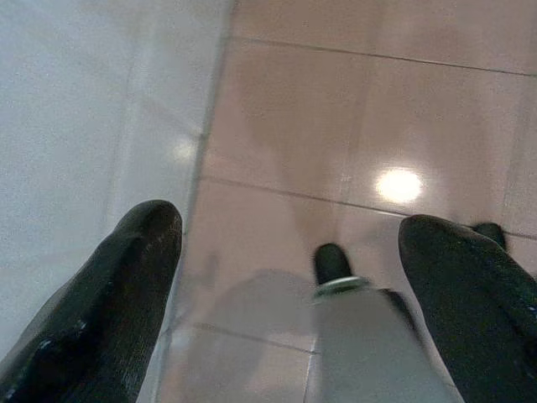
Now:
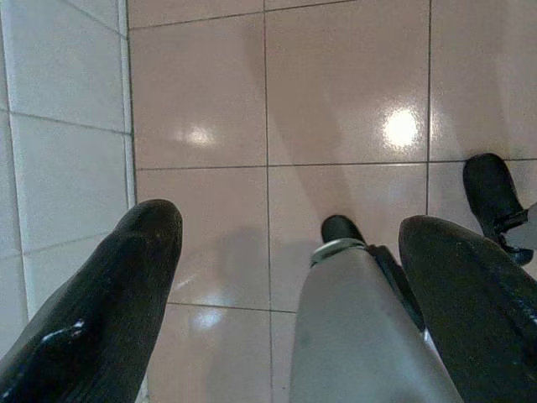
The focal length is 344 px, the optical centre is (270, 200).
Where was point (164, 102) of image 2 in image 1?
[245, 117]
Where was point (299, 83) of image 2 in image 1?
[391, 129]
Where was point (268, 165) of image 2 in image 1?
[342, 202]
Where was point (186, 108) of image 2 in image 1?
[268, 128]
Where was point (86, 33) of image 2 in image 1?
[197, 32]
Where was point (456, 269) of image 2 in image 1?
on the gripper
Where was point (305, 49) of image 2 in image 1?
[403, 98]
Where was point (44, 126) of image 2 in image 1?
[149, 115]
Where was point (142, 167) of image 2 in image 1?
[205, 176]
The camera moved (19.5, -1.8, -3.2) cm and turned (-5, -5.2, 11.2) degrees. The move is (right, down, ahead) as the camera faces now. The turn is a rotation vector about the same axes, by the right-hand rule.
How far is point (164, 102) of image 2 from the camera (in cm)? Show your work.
Match in image 1: (245, 117)
Lens distortion: small
With the camera's turn undone = (245, 117) rotated by (5, 5.2, -11.2) degrees = (257, 89)
Parallax in x = 257 − 164 = 93 px
Pixels from centre = 257 − 270 = -13 px
Depth = (focal length × move right − pixels from centre × move ahead) ÷ parallax = (344 × 19.5 − (-13) × (-3.2)) ÷ 93 = (6708 − 41.6) ÷ 93 = 6666.4 ÷ 93 = 71.7 cm
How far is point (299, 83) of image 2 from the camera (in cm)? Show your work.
Match in image 1: (391, 129)
Lens distortion: small
With the camera's turn undone = (391, 129) rotated by (5, 5.2, -11.2) degrees = (410, 67)
Parallax in x = 410 − 299 = 111 px
Pixels from centre = 410 − 270 = 140 px
Depth = (focal length × move right − pixels from centre × move ahead) ÷ parallax = (344 × 19.5 − 140 × (-3.2)) ÷ 111 = (6708 − (-448)) ÷ 111 = 7156 ÷ 111 = 64.5 cm
